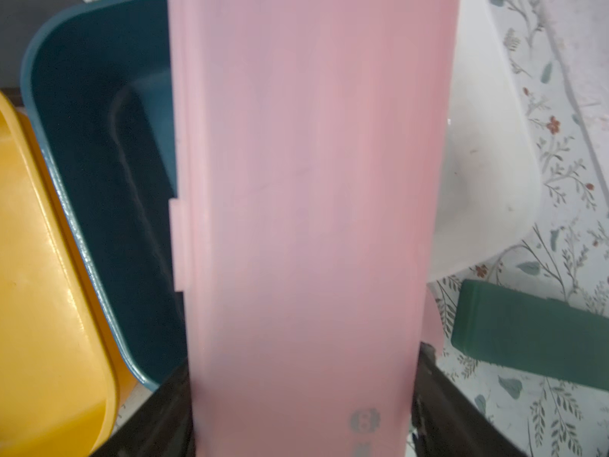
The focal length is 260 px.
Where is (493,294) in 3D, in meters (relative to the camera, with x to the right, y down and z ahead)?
(0.182, 0.059, 0.247)

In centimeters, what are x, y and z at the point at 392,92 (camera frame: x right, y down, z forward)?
(2.3, -3.2, 6.5)

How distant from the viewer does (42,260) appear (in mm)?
199

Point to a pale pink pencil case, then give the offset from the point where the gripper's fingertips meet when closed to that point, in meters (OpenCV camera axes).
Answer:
[306,198], offset (0.000, -0.056, -0.030)

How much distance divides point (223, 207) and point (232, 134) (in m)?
0.02

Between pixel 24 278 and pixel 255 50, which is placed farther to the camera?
pixel 24 278

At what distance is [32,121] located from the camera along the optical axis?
0.493ft

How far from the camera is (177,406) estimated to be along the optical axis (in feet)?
0.23

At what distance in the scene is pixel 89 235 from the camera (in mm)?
153

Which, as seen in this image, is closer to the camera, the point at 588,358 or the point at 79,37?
the point at 79,37

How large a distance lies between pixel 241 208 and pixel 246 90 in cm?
2.6

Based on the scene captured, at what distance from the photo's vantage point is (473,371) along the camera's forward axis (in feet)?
0.88

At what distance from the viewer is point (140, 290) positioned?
17.9 cm

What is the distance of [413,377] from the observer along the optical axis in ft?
0.27

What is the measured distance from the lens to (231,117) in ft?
0.20

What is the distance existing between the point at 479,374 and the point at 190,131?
337mm

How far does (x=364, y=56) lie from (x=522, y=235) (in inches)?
8.61

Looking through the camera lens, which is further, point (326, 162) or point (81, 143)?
point (81, 143)
